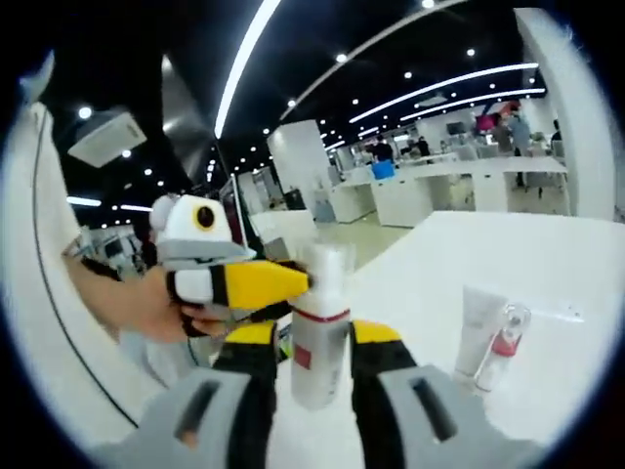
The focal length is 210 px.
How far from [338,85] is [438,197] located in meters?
2.81

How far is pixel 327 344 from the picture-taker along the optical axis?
9.7 cm

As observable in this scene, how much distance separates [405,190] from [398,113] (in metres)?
3.91

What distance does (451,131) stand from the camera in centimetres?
397.6

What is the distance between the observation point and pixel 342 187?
3.62m

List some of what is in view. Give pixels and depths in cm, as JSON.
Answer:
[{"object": "white tube", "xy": [477, 327], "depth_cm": 16.2}, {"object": "white bottle", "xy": [317, 366], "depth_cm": 9.9}]

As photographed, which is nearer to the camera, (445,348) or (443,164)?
(445,348)

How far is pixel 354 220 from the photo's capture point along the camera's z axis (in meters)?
3.83

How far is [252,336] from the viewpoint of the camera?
3.35 inches

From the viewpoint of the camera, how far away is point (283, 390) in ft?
1.01

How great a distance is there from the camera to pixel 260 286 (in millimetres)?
104

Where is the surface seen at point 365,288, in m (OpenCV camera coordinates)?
(0.152, 0.167, 0.569)

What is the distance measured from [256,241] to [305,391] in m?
0.72

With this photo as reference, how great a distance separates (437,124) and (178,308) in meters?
6.31

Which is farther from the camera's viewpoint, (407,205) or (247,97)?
(247,97)

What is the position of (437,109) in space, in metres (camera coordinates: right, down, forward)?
(3.452, -3.386, 4.152)

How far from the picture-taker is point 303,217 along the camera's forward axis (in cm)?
208.1

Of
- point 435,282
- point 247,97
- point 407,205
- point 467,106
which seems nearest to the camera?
point 435,282
